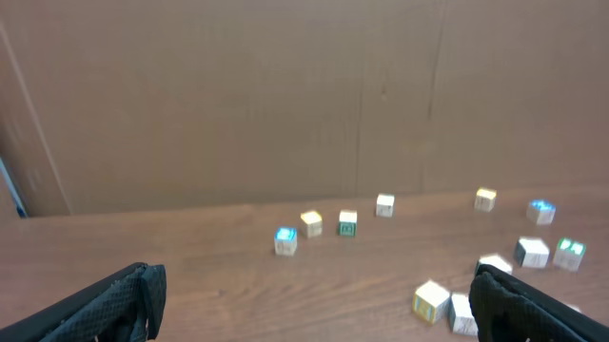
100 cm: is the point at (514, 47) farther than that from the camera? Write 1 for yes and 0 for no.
0
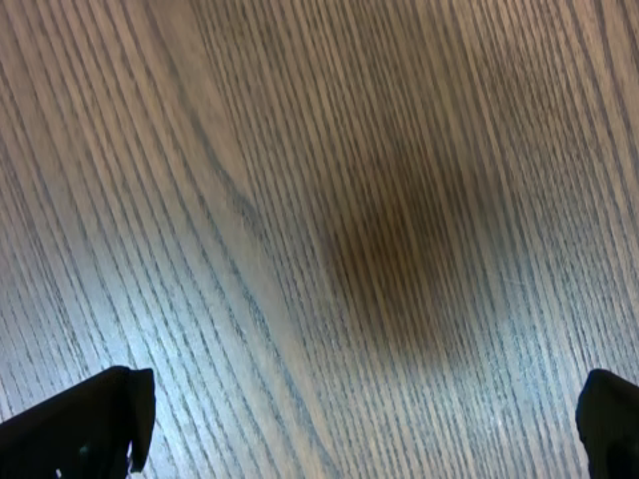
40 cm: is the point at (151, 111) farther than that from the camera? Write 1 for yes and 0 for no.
0
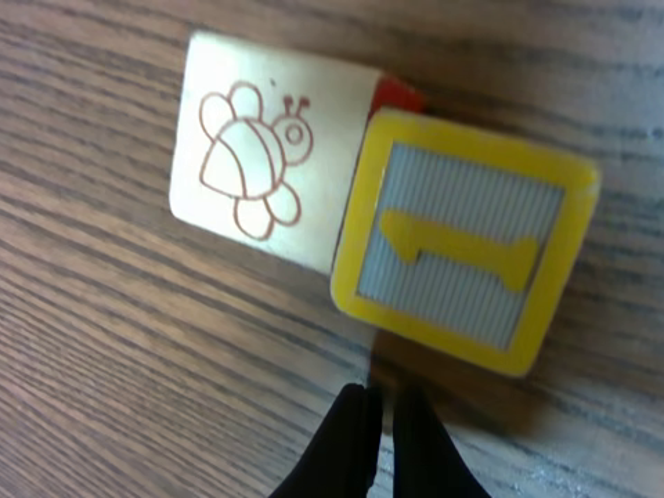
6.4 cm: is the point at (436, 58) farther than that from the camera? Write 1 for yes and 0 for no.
1
